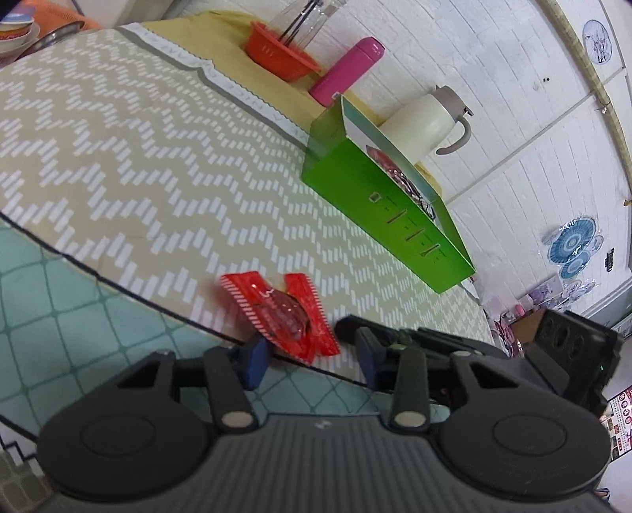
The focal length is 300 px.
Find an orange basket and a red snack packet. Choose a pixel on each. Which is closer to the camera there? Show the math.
Orange basket: pixel (290, 63), depth ≈ 44.8 cm
Red snack packet: pixel (299, 285), depth ≈ 19.3 cm
Comparison: 19.3 < 44.8
Answer: red snack packet
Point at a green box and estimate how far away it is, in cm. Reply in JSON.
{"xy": [339, 168], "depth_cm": 28.9}
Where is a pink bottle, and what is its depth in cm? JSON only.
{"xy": [367, 52], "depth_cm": 50.1}
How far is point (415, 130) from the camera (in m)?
0.613
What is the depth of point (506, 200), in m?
0.881
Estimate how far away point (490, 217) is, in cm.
93.9
